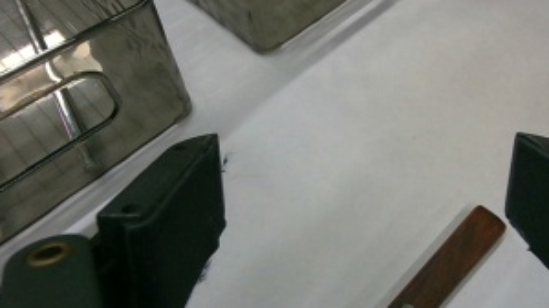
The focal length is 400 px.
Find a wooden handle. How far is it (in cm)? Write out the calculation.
Position in the image: (462, 252)
Edge pixels: (418, 275), (445, 299)
Apparent span = √((445 − 418)² + (299 − 275)²) = 36 px
Real span ≈ 1.4 cm
Depth = focal length × real span ÷ apparent span = 400 × 1.4 ÷ 36 = 15.6 cm
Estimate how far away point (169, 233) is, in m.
0.070
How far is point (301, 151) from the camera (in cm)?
20.7
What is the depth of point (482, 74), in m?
0.241
